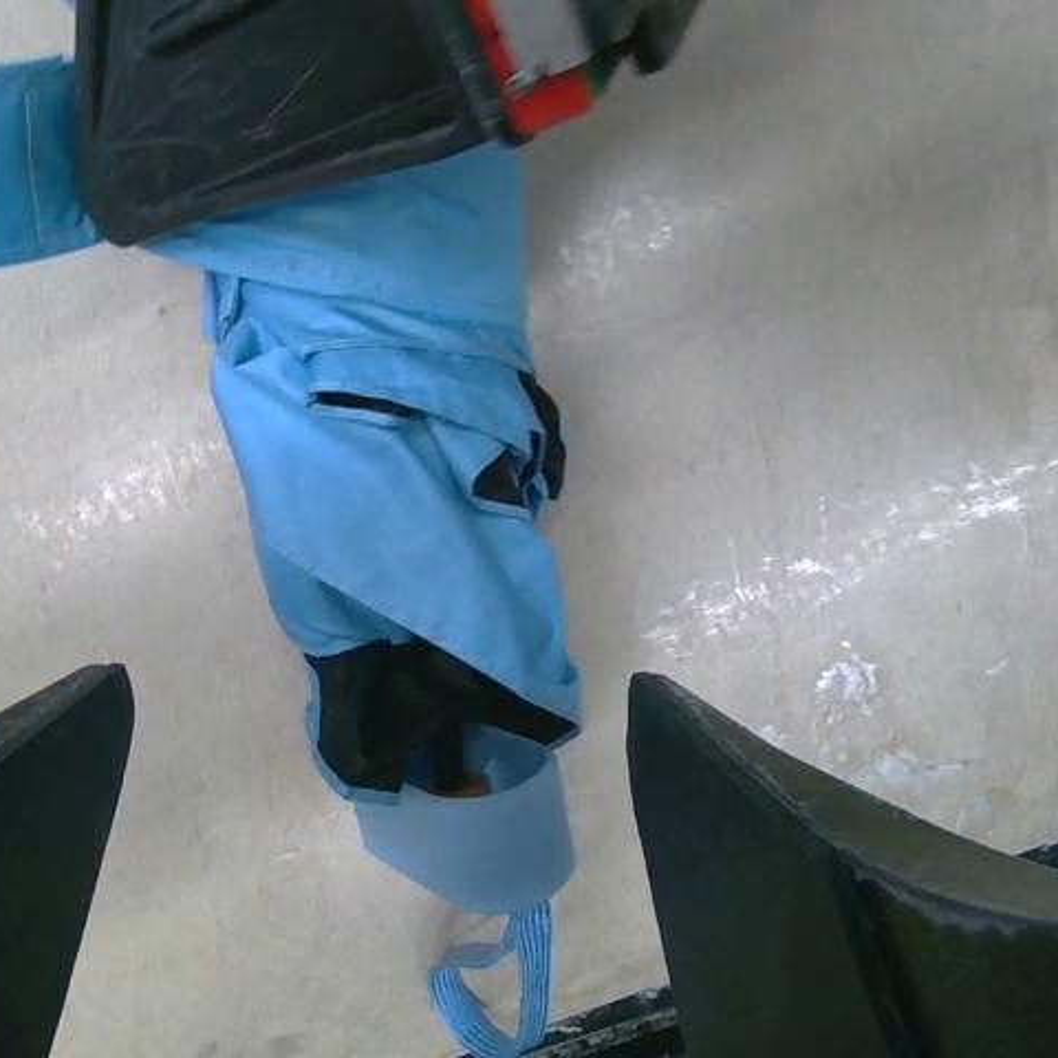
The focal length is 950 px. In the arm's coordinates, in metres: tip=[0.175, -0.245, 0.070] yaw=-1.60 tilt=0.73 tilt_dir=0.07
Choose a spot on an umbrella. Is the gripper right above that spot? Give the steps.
Umbrella: pixel (386, 408)
Spot straight below the gripper: (385, 666)
Error right in the image ≈ 0.002 m
Error up in the image ≈ 0.043 m
Image right, in the arm's axes = (cos(yaw), sin(yaw)) = (cos(-1.60), sin(-1.60)) = (-0.029, -1.000)
Image up, in the arm's axes = (-sin(yaw), cos(yaw)) = (1.000, -0.029)
Move = error right × image right + error up × image up = 0.002 × (-0.029, -1.000) + 0.043 × (1.000, -0.029) = (0.043, -0.003) m
Goal = tip + move = (0.175, -0.245) + (0.043, -0.003) = (0.218, -0.248) m
Distance to move = √(0.043² + (-0.003)²) = 0.043 m
Lined up (within 0.02 m)? 0.043 ≥ 0.02, so no
